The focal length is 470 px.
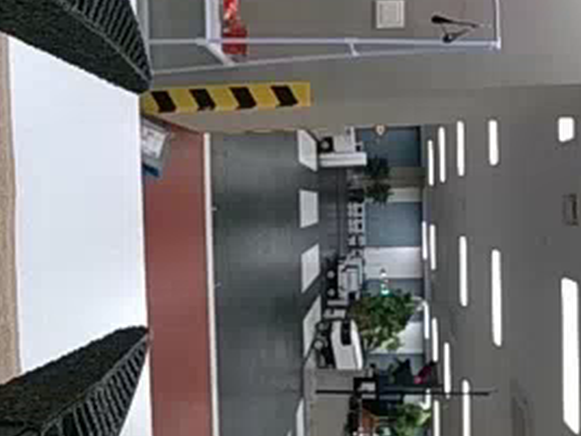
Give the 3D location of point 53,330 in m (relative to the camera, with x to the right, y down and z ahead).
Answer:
(-0.202, 0.096, 0.424)

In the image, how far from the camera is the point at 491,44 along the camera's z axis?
66.72 inches

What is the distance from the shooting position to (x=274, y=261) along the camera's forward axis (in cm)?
510.2

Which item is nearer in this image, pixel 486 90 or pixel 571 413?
pixel 486 90

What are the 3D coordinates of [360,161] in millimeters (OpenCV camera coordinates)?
(1357, -1079, 8869)

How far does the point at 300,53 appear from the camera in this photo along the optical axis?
2.044m

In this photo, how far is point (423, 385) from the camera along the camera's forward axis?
21.124 feet

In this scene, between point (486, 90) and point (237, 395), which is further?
point (237, 395)

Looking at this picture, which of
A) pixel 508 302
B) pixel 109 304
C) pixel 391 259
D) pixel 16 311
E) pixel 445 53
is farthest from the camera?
pixel 391 259

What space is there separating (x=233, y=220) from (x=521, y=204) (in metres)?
3.256

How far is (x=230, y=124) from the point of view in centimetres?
265.5

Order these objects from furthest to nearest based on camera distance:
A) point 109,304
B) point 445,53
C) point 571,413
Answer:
point 571,413
point 445,53
point 109,304

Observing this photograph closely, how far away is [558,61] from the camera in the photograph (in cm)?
185.7

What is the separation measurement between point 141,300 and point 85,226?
13.7 cm

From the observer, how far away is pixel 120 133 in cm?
52.7

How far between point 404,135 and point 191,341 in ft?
22.775

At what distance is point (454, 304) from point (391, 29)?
6.980 m

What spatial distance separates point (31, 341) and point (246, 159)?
3803 mm

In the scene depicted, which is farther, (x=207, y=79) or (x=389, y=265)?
(x=389, y=265)

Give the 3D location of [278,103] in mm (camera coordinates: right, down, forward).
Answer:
(-49, -519, 2124)

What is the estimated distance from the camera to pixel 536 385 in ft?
15.213

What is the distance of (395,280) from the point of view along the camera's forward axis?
29.094 feet

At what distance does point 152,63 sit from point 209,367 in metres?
1.968
